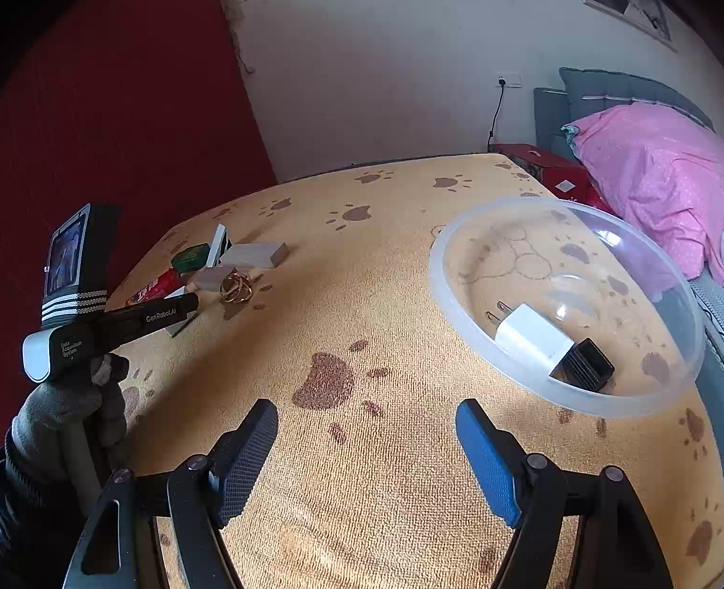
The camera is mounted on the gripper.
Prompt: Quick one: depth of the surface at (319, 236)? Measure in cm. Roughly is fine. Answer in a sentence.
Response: The surface at (319, 236) is at a depth of 33 cm.

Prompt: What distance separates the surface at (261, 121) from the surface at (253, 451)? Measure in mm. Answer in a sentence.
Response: Measured point to point, the surface at (261, 121) and the surface at (253, 451) are 1716 mm apart.

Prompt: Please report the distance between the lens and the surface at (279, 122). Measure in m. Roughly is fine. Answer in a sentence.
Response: From the lens, the surface at (279, 122) is about 1.37 m away.

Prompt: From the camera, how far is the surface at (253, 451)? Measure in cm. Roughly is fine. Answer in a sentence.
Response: Along the camera's viewing axis, the surface at (253, 451) is 8 cm out.

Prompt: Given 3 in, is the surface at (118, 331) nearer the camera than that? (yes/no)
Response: No.

